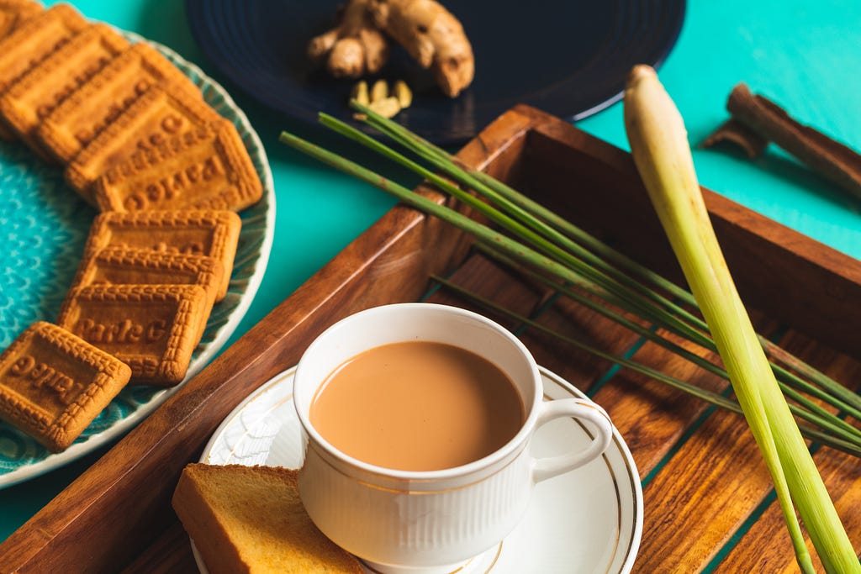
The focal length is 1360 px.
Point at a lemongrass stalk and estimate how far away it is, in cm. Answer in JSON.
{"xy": [533, 234], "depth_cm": 44.3}
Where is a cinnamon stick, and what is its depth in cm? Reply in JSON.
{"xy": [738, 138], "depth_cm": 57.8}
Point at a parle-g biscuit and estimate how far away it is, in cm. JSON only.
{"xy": [184, 175], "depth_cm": 49.3}
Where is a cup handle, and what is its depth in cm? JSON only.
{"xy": [578, 456], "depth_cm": 36.4}
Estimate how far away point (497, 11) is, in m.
0.613
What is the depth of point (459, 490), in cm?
34.5
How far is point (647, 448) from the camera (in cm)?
42.2
